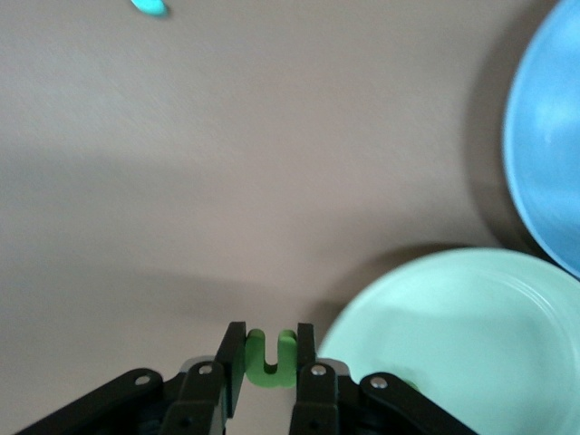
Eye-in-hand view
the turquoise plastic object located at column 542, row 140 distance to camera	0.215m.
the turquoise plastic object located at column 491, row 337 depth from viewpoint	0.236m.
